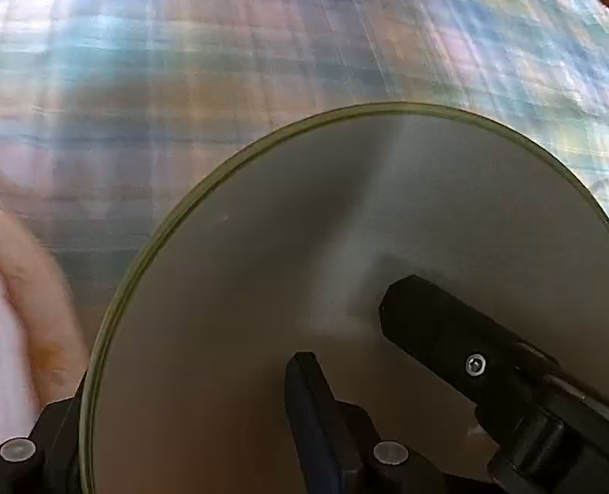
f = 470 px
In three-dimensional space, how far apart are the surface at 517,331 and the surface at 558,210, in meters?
0.037 m
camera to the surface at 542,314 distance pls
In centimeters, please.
11.7 cm
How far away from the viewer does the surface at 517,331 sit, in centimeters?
12.3 cm
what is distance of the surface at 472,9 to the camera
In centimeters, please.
41.6 cm
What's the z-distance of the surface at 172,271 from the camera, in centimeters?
8.5 cm
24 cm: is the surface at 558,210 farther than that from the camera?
no
